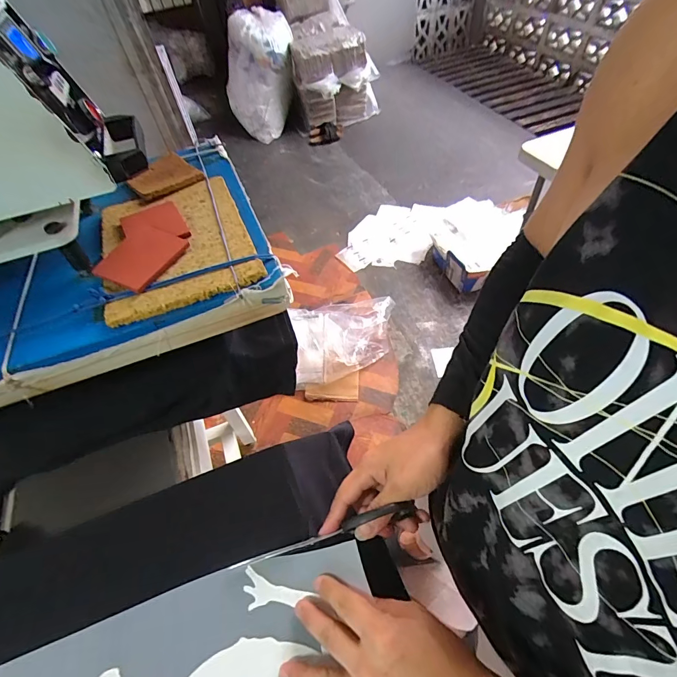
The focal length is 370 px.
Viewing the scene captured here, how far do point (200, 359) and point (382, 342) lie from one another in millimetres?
1220

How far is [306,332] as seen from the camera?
64.46 inches

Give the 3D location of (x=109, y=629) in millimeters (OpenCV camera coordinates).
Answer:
(-213, 270, 348)

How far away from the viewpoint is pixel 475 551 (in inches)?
13.11

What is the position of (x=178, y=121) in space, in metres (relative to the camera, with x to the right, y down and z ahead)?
(-0.585, -0.797, 1.374)

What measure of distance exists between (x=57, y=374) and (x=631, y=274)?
520 mm

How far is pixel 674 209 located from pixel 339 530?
1.122 ft

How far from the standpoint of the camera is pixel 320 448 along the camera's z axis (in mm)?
444

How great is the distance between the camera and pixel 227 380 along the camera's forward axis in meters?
0.56

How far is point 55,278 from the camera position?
448mm

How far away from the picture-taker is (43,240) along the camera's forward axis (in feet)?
1.40

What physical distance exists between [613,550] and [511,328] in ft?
0.45

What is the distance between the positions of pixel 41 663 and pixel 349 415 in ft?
3.91

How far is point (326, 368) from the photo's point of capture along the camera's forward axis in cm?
152.6

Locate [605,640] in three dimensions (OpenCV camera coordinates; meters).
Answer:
(0.156, 0.176, 0.219)

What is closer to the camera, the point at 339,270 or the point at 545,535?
the point at 545,535

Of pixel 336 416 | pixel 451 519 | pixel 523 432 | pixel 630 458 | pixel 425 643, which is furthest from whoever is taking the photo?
pixel 336 416

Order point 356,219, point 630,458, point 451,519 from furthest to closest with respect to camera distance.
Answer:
point 356,219 > point 451,519 > point 630,458

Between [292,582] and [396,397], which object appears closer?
[292,582]

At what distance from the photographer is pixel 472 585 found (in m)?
0.35

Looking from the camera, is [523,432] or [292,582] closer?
[523,432]

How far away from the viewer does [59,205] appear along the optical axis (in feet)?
1.35

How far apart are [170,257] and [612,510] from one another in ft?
1.58
